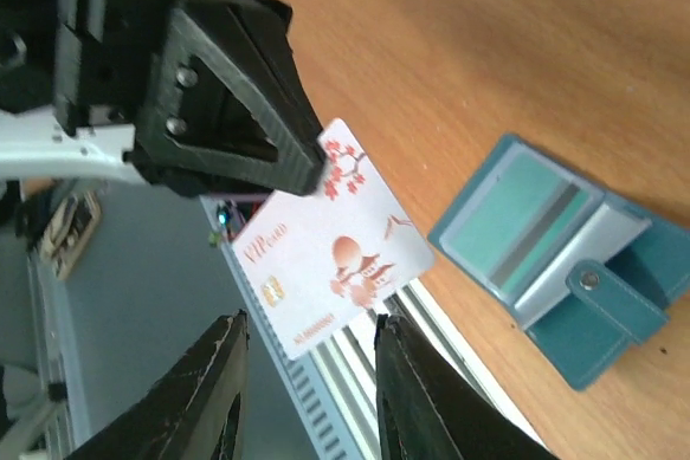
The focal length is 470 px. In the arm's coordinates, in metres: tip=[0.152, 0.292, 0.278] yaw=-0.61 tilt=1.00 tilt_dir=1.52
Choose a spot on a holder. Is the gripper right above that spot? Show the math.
Holder: pixel (560, 247)
Spot straight below the gripper: (566, 337)
Gap right in the picture ≈ -0.001 m
Gap up in the picture ≈ 0.055 m
Picture right, in the arm's axes = (cos(yaw), sin(yaw)) = (cos(-0.61), sin(-0.61)) = (0.820, -0.573)
Picture up, in the arm's axes = (-sin(yaw), cos(yaw)) = (0.573, 0.820)
Move = gap right · picture right + gap up · picture up = -0.001 · (0.820, -0.573) + 0.055 · (0.573, 0.820) = (0.031, 0.046) m
Goal = tip + move = (0.152, 0.292) + (0.031, 0.046) = (0.183, 0.338) m
Length of the move = √(0.031² + 0.046²) = 0.055 m
Lined up (within 0.02 m)? 0.055 ≥ 0.02, so no
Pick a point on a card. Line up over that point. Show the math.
Card: pixel (329, 241)
Spot straight below the gripper: (566, 337)
Gap right in the picture ≈ -0.028 m
Gap up in the picture ≈ 0.030 m
Picture right, in the arm's axes = (cos(yaw), sin(yaw)) = (cos(-0.61), sin(-0.61)) = (0.820, -0.573)
Picture up, in the arm's axes = (-sin(yaw), cos(yaw)) = (0.573, 0.820)
Move = gap right · picture right + gap up · picture up = -0.028 · (0.820, -0.573) + 0.030 · (0.573, 0.820) = (-0.006, 0.041) m
Goal = tip + move = (0.152, 0.292) + (-0.006, 0.041) = (0.146, 0.333) m
Length of the move = √((-0.006)² + 0.041²) = 0.041 m
Lined up before the move (within 0.02 m)? 0.041 ≥ 0.02, so no
